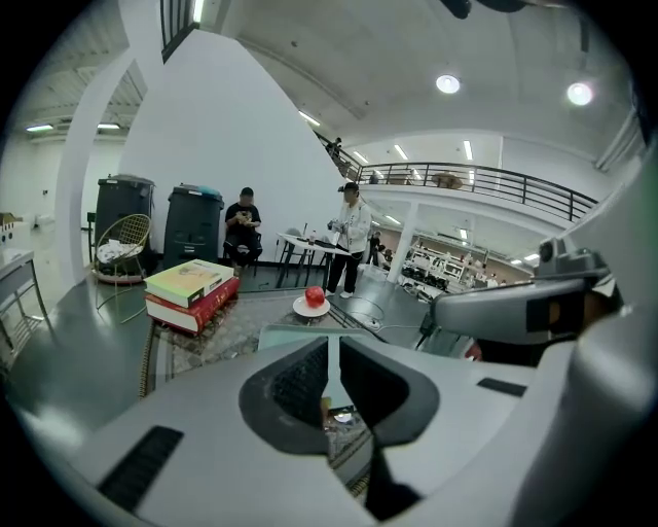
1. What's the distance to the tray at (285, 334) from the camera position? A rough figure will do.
The camera is 40 cm from the tray at (285, 334).
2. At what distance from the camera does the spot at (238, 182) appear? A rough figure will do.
Roughly 195 cm.
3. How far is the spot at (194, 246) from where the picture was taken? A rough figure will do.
Its depth is about 133 cm.
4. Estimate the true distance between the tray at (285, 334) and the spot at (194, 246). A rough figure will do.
The distance is about 165 cm.
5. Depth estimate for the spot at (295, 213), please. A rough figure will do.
It's about 276 cm away.
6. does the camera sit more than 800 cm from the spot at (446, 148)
no
